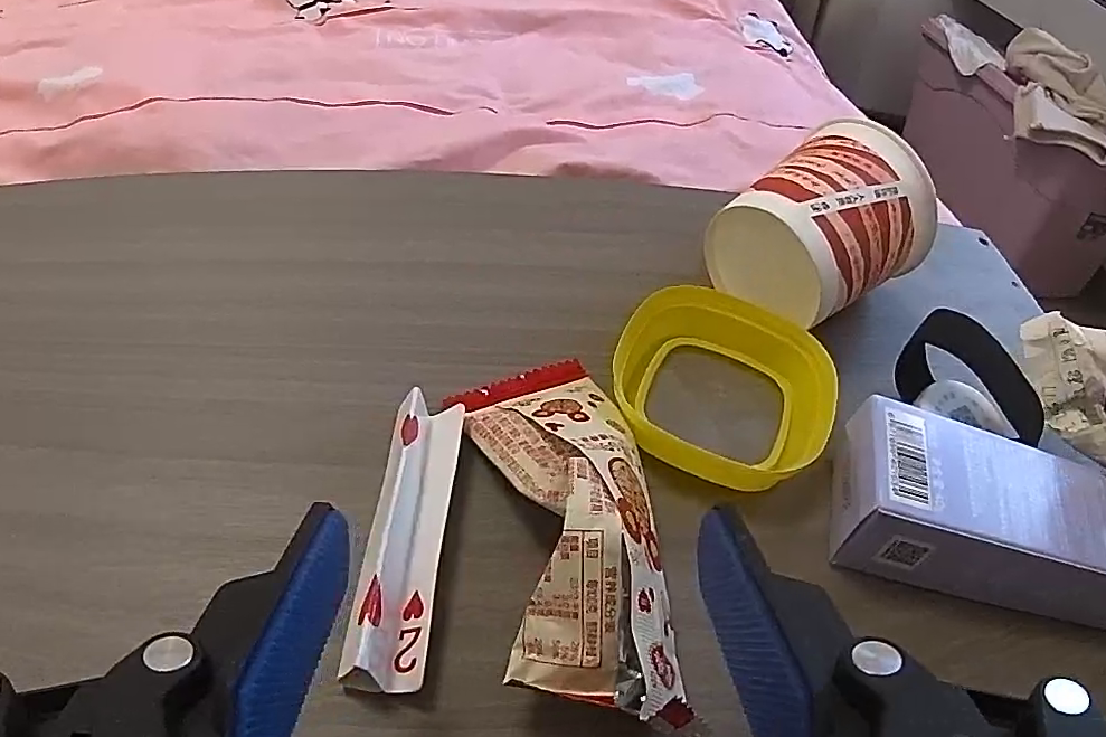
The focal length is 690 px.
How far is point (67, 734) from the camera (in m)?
0.061
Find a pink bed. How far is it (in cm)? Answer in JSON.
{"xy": [319, 47], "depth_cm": 60.4}
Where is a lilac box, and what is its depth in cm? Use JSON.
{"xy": [1012, 528], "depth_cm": 15.6}
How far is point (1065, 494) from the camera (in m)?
0.165
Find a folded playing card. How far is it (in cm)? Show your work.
Location: (405, 561)
Opposite edges: (369, 534), (442, 551)
Apparent size = sqrt((442 - 369)^2 + (551 - 534)^2) = 75 px
Physical size ≈ 1.9 cm
Depth = focal length * physical size / apparent size = 690 * 1.9 / 75 = 17.5 cm
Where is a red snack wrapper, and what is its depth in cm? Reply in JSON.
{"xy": [593, 550], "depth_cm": 14.6}
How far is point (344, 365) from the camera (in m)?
0.219
